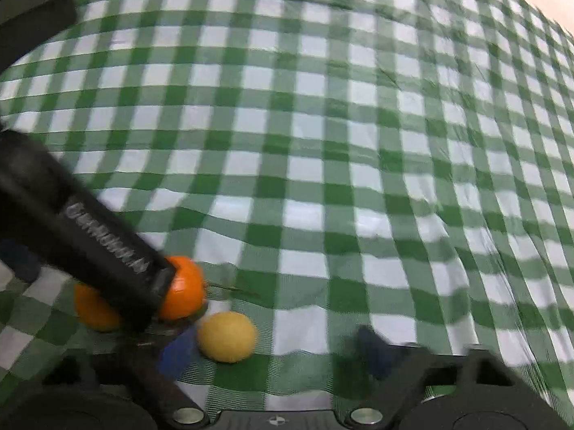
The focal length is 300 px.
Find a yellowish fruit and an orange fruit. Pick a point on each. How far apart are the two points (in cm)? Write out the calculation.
Yellowish fruit: pixel (228, 335), depth ≈ 13.6 cm
Orange fruit: pixel (95, 311), depth ≈ 13.0 cm
Offset in the image plane ≈ 6.9 cm
Depth offset = 13.6 − 13.0 = 0.6 cm
Distance = √(offset in the image plane² + depth offset²) = √(6.9² + 0.6²) = 6.9 cm
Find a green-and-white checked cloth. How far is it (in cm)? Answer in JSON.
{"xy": [392, 160], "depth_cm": 29.9}
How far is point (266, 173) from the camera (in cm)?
28.1
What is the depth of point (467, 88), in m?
0.302
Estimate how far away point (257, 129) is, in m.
0.302
